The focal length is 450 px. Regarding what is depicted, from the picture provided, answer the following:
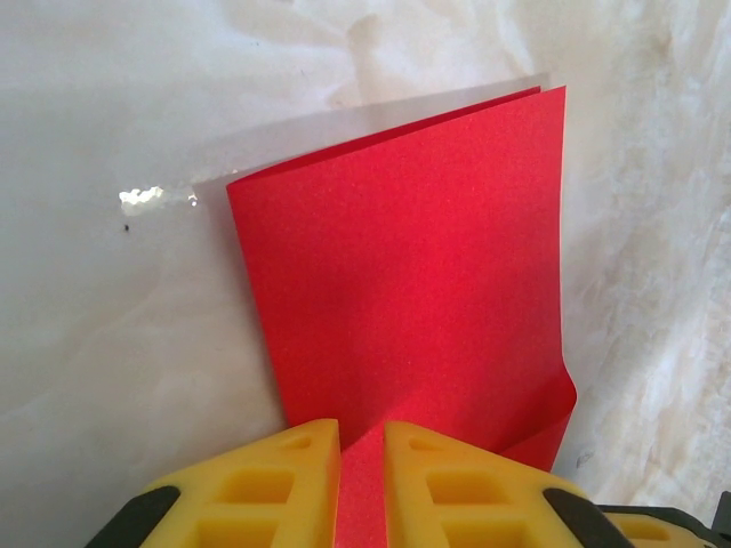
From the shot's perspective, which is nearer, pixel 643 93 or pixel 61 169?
pixel 61 169

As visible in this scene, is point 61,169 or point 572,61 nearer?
point 61,169

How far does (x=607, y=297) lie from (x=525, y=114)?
0.084 m

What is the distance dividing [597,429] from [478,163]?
0.429ft

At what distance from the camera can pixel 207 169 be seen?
70 millimetres

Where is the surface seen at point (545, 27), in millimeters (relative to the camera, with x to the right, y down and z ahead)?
(48, -65, 115)

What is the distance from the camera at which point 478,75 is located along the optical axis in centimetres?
10.3

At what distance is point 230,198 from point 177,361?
28 mm

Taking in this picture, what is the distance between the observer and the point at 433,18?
9.2 centimetres

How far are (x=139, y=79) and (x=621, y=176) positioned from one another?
15.1 cm

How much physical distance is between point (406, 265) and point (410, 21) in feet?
0.161

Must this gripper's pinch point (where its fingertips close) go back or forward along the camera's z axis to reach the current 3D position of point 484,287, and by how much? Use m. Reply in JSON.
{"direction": "forward", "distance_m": 0.021}

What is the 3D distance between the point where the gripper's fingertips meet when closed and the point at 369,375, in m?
0.014

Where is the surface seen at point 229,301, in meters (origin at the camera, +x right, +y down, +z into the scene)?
(-0.022, 0.004, 0.076)

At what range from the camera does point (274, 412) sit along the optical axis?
0.280 ft

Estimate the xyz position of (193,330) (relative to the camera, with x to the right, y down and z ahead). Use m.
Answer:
(-0.027, 0.009, 0.073)

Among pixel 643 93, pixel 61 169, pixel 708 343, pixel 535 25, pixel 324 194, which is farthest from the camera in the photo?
pixel 708 343

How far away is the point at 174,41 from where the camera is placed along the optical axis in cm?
6.4

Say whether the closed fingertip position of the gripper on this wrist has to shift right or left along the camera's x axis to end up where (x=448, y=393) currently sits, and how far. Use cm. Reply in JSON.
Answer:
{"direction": "right", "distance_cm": 2.2}

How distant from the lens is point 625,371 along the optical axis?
183 mm

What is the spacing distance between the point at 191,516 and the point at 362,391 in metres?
0.045

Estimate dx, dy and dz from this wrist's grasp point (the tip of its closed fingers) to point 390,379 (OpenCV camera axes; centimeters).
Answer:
(0.6, -1.2, 0.7)

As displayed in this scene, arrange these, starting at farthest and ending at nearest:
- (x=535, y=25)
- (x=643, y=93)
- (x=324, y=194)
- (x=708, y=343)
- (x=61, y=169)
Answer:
(x=708, y=343) > (x=643, y=93) > (x=535, y=25) > (x=324, y=194) > (x=61, y=169)

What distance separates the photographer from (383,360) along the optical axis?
0.322 ft

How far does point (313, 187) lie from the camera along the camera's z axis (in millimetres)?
80

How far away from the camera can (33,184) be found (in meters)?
0.057

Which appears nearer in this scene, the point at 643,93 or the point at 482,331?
the point at 482,331
